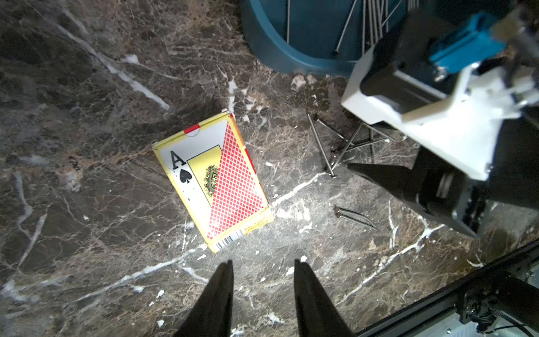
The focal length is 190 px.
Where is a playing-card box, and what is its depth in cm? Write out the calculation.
Position in the image: (203, 156)
Opposite edges: (190, 127), (247, 232)
Size in the image = √((247 - 190)² + (232 - 127)²) = 119 px
Real size ≈ 10.2 cm
Distance = focal length × real size / size in the image = 190 × 10.2 / 119 = 16.3 cm
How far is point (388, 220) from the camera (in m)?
0.258
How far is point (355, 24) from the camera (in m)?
0.194
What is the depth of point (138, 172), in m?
0.161
